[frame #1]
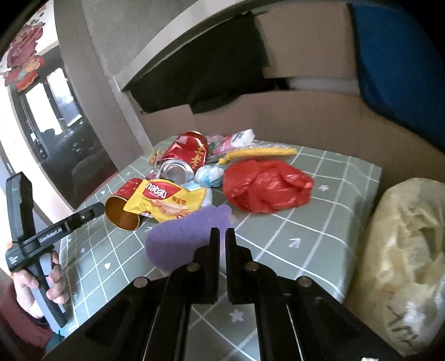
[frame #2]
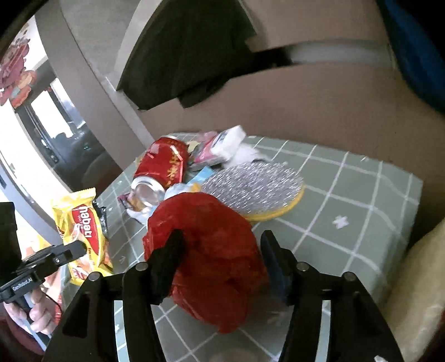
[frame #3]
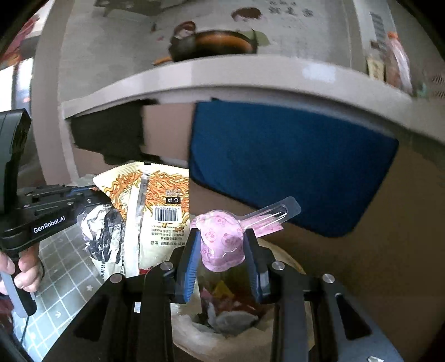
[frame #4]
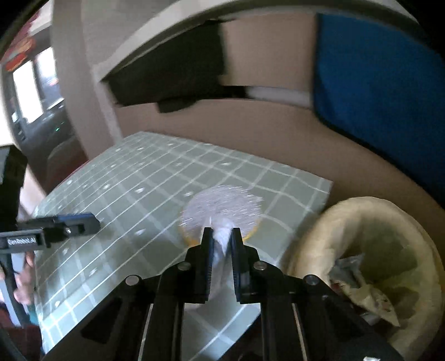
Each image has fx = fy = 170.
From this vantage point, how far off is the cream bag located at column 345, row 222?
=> 16.2 cm, roughly.
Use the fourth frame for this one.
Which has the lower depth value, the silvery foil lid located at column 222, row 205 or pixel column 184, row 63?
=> It looks like the silvery foil lid located at column 222, row 205 is nearer.
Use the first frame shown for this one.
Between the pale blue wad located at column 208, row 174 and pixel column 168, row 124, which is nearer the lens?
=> It's the pale blue wad located at column 208, row 174.
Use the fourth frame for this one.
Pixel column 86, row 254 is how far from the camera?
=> Roughly 19.1 cm.
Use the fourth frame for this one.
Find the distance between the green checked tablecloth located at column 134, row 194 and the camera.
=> It's 28.9 cm away.
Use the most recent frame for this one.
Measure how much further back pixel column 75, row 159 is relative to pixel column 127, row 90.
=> Around 48.8 cm, I think.
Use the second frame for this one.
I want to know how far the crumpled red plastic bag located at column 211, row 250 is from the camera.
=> Approximately 10.3 cm.
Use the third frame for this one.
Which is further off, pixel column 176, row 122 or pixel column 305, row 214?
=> Pixel column 176, row 122 is further.
